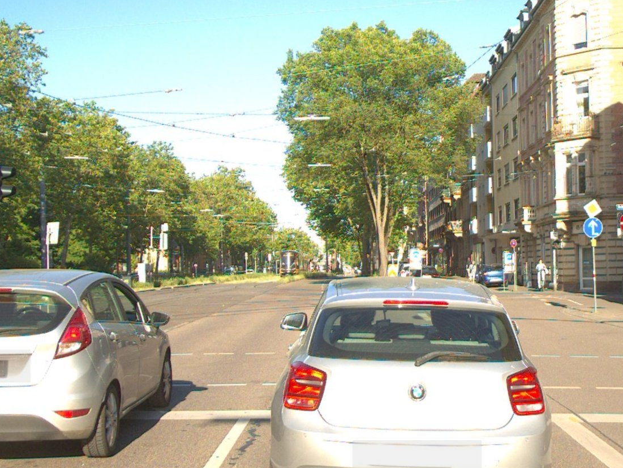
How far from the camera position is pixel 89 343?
6945 millimetres

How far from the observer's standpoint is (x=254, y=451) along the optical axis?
24.5ft

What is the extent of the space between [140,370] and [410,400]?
3.90 meters

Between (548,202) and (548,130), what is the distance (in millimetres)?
3945

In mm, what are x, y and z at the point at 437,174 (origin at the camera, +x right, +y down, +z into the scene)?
(8979, -4084, 64800)

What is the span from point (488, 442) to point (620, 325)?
19.5 m

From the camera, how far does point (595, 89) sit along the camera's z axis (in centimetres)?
4723

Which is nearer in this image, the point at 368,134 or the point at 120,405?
the point at 120,405

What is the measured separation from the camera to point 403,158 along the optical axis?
65586 millimetres

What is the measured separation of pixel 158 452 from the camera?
7473 millimetres

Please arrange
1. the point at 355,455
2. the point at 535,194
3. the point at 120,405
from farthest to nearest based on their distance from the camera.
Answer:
the point at 535,194 > the point at 120,405 > the point at 355,455

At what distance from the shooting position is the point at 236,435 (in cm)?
821

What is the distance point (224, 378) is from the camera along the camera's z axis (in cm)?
1221

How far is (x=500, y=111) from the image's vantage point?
228 feet

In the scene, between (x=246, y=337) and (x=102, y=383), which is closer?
(x=102, y=383)

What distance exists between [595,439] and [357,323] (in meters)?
3.76

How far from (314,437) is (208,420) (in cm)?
412

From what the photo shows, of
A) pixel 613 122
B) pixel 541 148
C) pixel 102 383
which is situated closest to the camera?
pixel 102 383

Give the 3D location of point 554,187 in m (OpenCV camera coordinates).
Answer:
(13.90, -2.53, 51.56)

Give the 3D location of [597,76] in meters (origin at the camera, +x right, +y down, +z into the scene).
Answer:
(15.00, -7.92, 47.20)

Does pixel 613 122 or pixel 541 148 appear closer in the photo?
pixel 613 122

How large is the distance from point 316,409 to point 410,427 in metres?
0.56

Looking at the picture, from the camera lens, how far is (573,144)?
4725 centimetres
